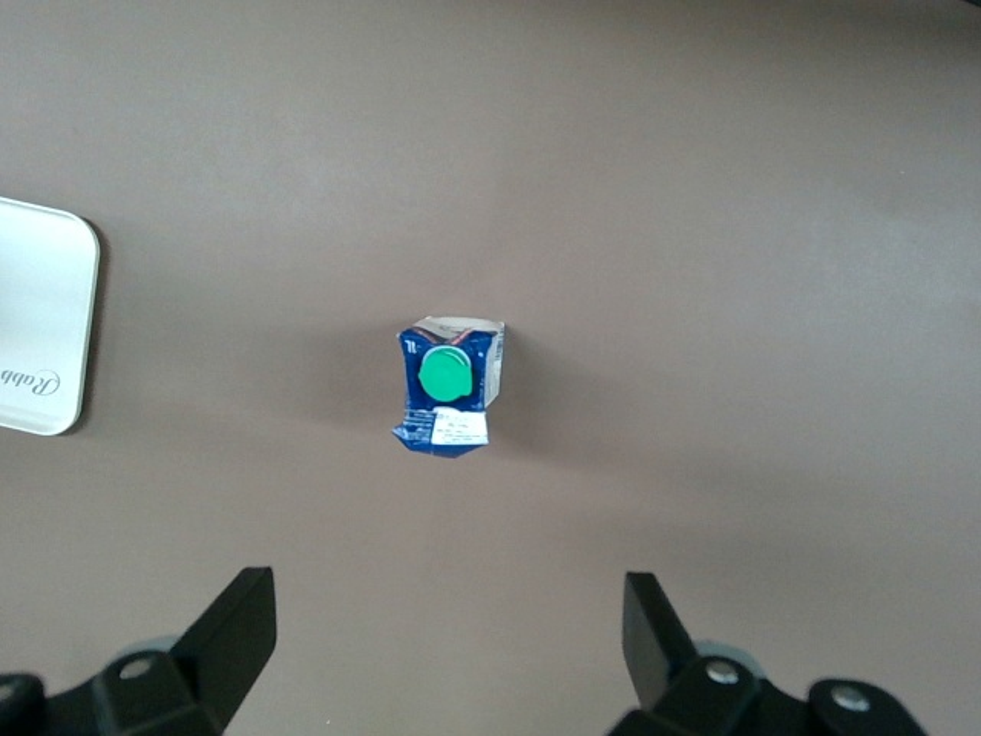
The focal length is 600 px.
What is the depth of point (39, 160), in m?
0.555
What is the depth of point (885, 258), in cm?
53.7
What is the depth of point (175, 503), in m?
0.601
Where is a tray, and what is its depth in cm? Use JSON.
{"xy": [46, 321], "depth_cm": 57.3}
